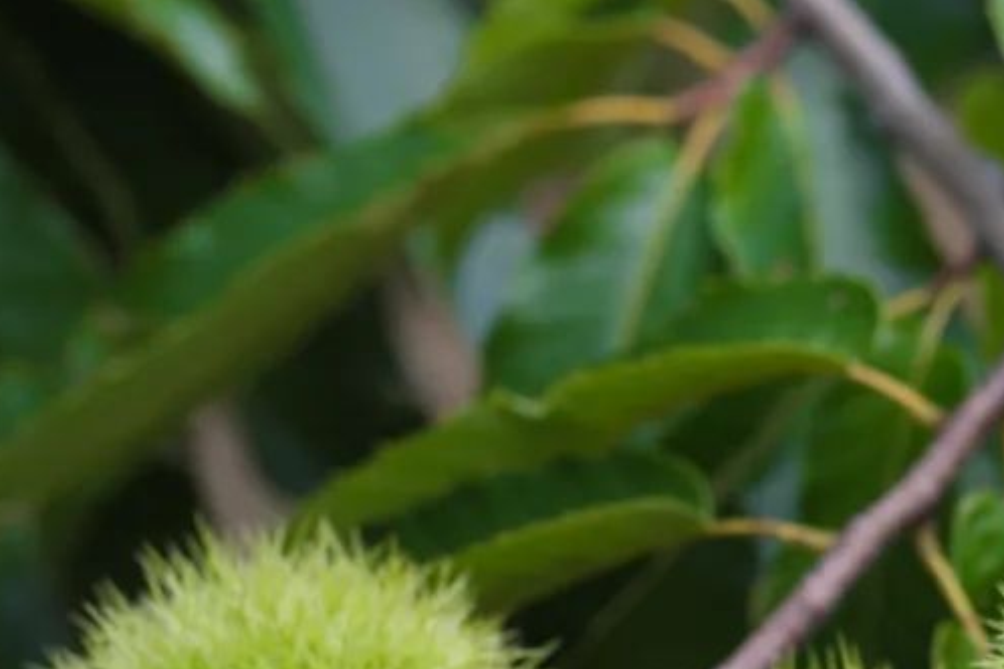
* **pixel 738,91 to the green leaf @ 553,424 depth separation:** 76 millimetres
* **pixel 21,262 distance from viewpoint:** 452 millimetres
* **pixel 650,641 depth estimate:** 390 millimetres
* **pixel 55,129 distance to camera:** 477 millimetres
